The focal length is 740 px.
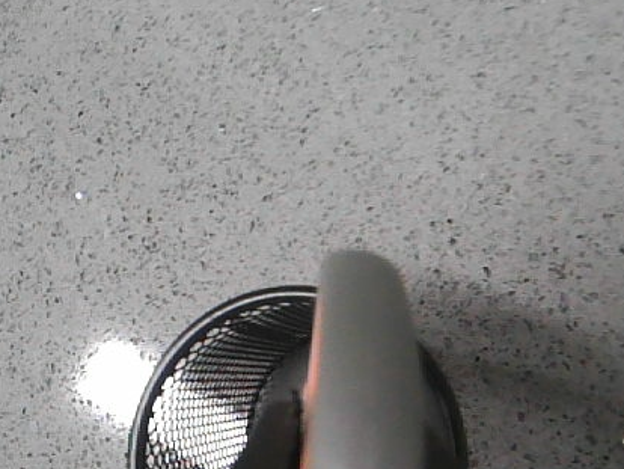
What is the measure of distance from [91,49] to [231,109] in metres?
0.074

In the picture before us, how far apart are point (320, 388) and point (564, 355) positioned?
21.9 centimetres

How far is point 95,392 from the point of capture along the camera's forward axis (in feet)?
0.993

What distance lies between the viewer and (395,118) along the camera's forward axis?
0.991 feet

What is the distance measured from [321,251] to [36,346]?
126mm

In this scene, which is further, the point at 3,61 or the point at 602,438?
the point at 3,61

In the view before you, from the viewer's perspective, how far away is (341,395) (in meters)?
0.069

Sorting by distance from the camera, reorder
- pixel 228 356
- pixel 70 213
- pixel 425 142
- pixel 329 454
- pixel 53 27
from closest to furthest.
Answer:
pixel 329 454 < pixel 228 356 < pixel 425 142 < pixel 70 213 < pixel 53 27

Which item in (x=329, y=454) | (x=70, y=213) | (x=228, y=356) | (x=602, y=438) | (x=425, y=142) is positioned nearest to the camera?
(x=329, y=454)

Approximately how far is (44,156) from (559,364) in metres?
0.233

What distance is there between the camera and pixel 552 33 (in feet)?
0.972

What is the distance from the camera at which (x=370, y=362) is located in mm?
72

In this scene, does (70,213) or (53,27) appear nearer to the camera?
(70,213)

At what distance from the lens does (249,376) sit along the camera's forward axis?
240 millimetres

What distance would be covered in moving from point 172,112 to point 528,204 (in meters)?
0.155

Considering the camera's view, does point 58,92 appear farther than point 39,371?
Yes

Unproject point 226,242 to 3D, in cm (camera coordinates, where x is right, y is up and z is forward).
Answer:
(-3.5, -0.3, 30.5)

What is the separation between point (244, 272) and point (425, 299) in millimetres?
74

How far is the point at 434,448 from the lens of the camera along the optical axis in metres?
0.093

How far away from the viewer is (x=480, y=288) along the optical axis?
11.02 inches

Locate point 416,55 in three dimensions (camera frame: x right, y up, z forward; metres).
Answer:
(0.043, 0.074, 0.306)

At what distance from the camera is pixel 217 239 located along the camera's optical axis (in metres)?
0.306

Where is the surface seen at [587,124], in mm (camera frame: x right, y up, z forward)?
(107, 43, 285)
